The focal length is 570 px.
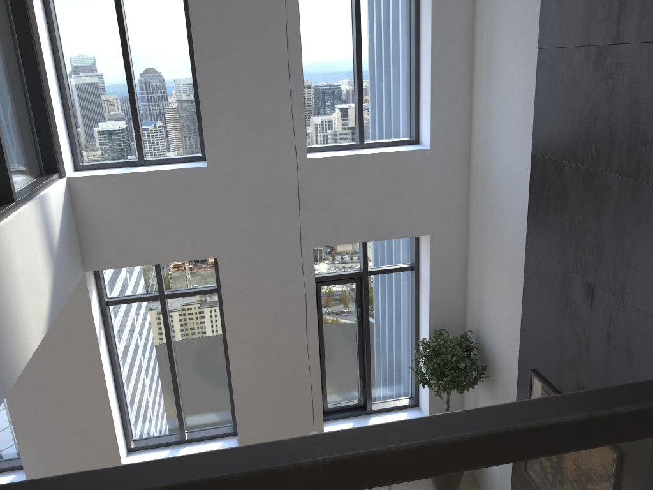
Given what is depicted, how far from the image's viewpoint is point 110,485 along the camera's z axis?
589 millimetres

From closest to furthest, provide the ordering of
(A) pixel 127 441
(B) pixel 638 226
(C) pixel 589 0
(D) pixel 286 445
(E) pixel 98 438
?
(D) pixel 286 445, (B) pixel 638 226, (C) pixel 589 0, (E) pixel 98 438, (A) pixel 127 441

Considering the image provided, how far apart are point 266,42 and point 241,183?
136 cm

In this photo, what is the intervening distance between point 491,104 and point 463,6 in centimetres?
103

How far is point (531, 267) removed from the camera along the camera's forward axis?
14.4 feet

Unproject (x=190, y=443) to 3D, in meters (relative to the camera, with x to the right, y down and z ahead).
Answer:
(-1.63, 2.37, 6.78)

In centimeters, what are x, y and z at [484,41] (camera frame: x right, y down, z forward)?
(152, -195, 544)

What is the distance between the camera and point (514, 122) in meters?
5.06

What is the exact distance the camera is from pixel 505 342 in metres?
5.67

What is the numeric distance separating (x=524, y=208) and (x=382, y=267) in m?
2.09

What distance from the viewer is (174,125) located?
5810 mm

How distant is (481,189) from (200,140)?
2.93 metres

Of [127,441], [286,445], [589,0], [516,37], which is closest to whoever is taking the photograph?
[286,445]

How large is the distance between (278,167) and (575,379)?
329 centimetres

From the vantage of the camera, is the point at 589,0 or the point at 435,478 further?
the point at 589,0

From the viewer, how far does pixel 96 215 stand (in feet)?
18.0

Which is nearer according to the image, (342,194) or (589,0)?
(589,0)

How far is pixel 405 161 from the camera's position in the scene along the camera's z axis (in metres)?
5.90

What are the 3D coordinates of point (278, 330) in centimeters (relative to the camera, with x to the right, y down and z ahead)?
(-53, 94, 620)

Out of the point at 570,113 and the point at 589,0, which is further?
the point at 570,113

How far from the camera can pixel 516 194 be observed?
516 centimetres

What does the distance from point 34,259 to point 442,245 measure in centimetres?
403

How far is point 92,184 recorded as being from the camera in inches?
212
